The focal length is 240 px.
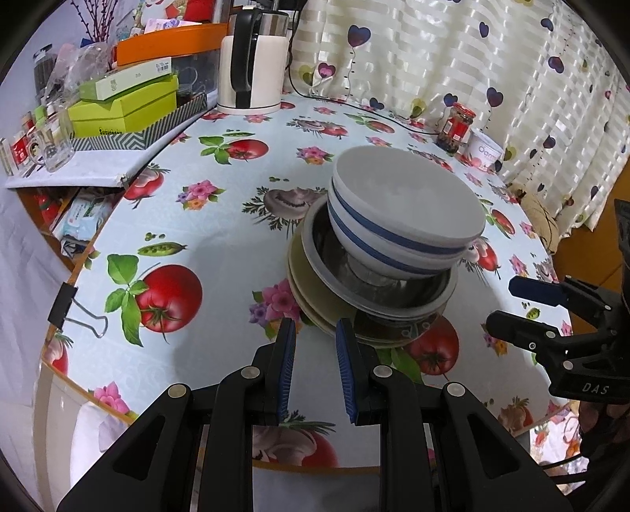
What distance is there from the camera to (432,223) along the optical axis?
0.388 ft

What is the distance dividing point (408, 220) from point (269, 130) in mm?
358

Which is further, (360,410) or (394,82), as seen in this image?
(394,82)

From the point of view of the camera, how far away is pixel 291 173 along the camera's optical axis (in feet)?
1.000

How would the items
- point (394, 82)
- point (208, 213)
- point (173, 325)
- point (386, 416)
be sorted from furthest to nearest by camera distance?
point (394, 82) > point (208, 213) > point (173, 325) > point (386, 416)

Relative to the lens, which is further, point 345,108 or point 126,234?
point 345,108

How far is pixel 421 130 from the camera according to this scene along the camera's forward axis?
0.565m

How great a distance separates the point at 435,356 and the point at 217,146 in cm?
39.5

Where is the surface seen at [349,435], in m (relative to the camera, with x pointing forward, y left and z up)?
(0.144, -0.027, -0.125)

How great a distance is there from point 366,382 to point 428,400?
0.077ft

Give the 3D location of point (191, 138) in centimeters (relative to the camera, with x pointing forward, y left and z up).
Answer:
(33.0, 20.5, 21.1)

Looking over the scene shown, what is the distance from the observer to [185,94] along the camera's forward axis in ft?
1.247

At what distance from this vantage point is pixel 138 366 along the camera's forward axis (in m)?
0.142

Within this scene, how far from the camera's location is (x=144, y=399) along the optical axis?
12.9cm

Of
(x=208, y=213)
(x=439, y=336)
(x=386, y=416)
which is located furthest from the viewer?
(x=208, y=213)

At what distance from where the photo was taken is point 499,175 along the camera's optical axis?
24.76 inches

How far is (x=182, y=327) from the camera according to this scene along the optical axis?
0.558 ft

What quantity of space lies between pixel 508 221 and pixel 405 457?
20.63 inches

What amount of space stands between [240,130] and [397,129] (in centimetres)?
38.7

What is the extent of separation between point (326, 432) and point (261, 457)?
51 mm

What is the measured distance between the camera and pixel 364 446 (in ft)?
0.458

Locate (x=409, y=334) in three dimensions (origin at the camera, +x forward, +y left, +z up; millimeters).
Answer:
(164, -71, -51)
